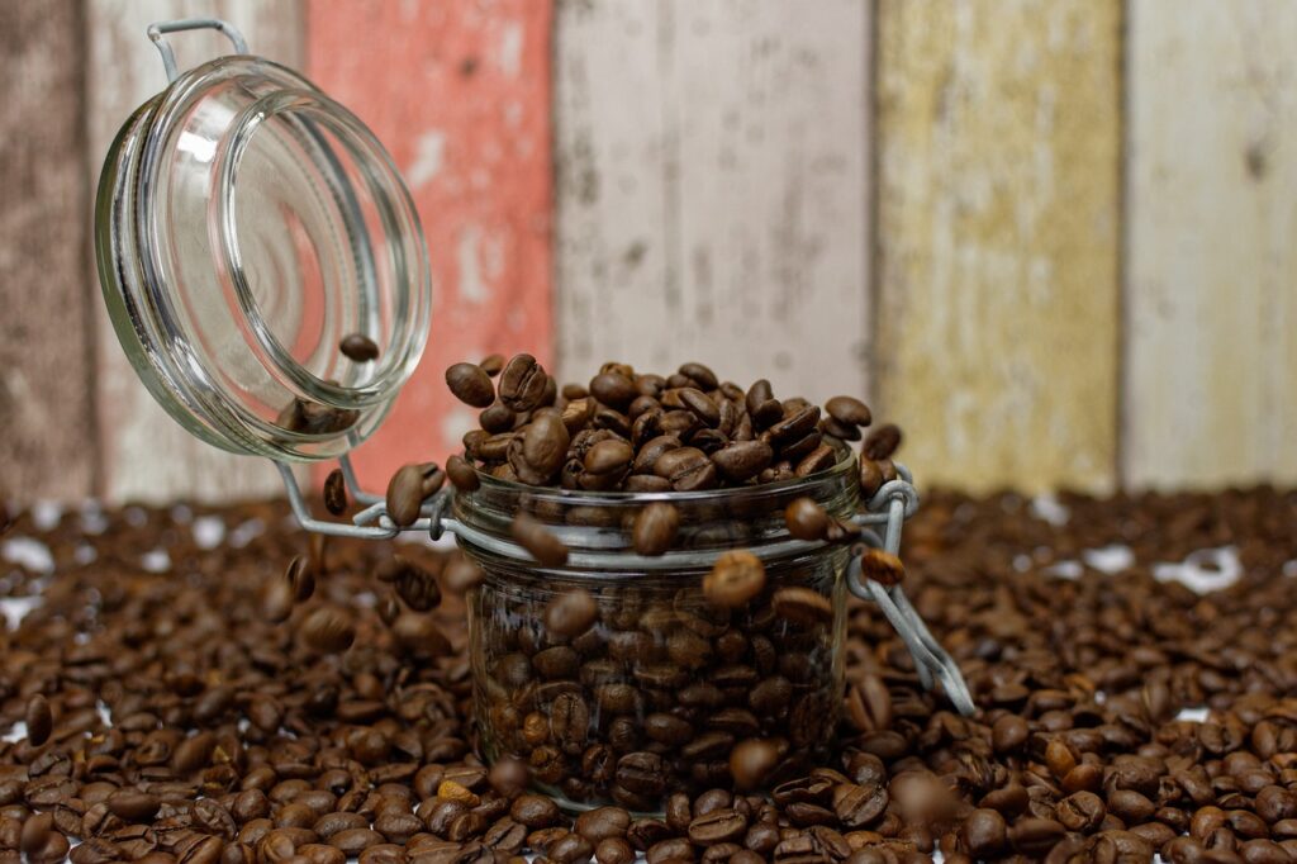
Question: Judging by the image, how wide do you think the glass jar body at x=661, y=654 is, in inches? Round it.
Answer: Looks like 3 inches.

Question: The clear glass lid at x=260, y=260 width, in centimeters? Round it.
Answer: That'd be about 9 centimeters.

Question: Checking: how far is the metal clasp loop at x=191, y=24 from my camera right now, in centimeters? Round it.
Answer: Close to 41 centimeters.

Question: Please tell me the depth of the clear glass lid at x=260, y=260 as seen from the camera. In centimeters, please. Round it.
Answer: Maybe 42 centimeters.

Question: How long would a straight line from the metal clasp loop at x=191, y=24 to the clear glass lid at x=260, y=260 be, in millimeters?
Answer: 50 millimeters

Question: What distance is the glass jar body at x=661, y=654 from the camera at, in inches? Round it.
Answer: Close to 15 inches.

